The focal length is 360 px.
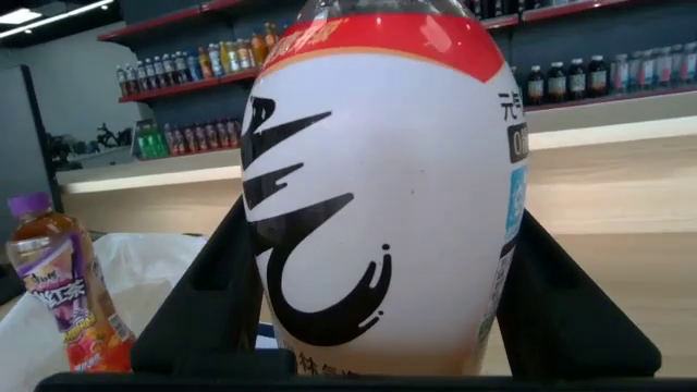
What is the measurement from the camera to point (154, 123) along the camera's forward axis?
2.145 m

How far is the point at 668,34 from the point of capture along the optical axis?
4.866 ft

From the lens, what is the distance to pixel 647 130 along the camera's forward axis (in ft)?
1.108

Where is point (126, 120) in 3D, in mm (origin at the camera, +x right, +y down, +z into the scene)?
(-2107, -708, 3420)

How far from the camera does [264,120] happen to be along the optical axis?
0.235 feet

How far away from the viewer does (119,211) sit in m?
0.771

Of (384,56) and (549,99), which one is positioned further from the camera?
(549,99)

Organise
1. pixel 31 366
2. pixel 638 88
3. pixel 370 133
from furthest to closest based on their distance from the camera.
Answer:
pixel 638 88 > pixel 31 366 > pixel 370 133

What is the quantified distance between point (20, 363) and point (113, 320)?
0.354ft

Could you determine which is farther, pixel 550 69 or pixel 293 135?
pixel 550 69

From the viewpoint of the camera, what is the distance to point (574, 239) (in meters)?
0.473

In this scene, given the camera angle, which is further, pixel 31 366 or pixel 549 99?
pixel 549 99

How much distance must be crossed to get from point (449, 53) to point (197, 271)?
0.071 meters

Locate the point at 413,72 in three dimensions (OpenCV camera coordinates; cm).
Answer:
(1.2, -2.2, 6.3)

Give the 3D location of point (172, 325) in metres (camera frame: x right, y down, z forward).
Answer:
(-0.034, 0.026, 0.069)

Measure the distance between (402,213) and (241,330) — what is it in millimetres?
45

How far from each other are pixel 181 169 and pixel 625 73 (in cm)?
173.0

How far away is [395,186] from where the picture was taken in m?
0.065

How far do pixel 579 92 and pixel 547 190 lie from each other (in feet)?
4.412

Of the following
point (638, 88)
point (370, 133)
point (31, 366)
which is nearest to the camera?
point (370, 133)

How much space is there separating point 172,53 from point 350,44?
7.758ft

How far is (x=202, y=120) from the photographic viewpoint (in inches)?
83.18

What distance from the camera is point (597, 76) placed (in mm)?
1471
